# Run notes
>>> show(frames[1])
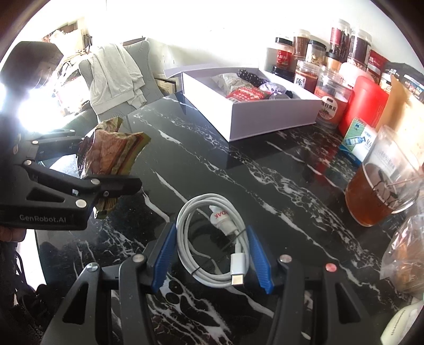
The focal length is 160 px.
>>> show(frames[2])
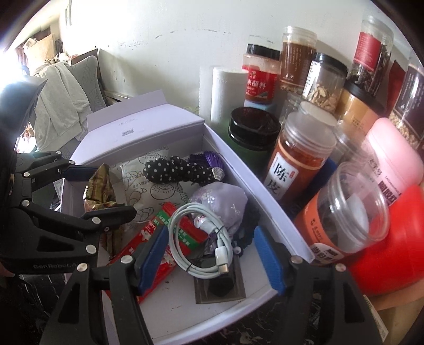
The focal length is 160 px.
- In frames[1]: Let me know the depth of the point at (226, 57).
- 57.0 cm
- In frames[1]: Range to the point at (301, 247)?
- 13.4 cm
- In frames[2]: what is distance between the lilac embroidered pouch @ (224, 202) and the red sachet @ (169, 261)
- 7.9 cm
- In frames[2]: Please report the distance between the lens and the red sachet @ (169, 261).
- 13.7 cm
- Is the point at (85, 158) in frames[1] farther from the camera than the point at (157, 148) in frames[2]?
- nope
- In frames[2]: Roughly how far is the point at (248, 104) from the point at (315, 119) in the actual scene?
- 16.4 cm
